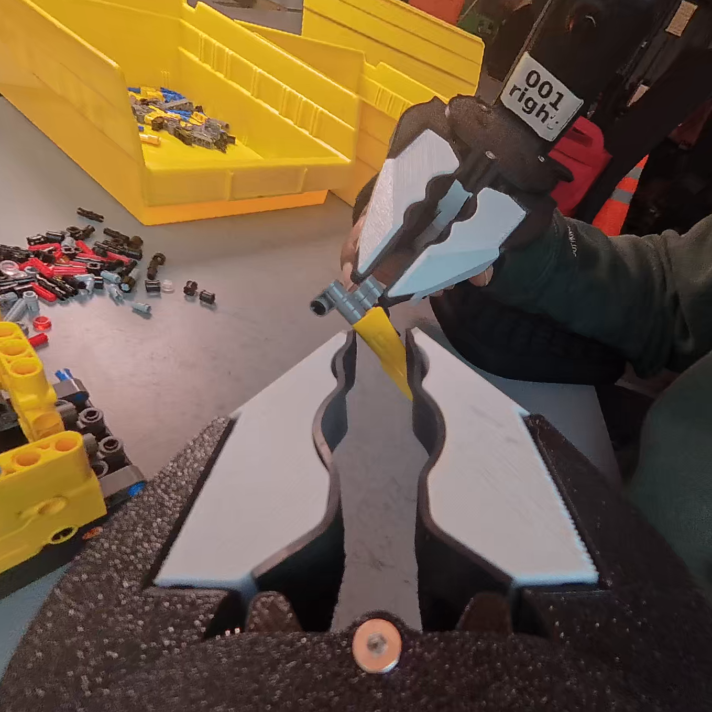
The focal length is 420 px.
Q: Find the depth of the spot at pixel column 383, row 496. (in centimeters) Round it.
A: approx. 21 cm
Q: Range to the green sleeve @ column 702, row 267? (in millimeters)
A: approx. 302 mm
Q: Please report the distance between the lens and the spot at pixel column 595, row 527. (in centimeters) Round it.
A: approx. 7 cm
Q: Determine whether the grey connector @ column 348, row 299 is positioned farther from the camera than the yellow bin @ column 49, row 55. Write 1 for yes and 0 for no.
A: 0
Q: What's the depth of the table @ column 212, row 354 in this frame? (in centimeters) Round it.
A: approx. 26 cm
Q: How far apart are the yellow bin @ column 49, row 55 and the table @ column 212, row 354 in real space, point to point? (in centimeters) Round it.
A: approx. 24 cm
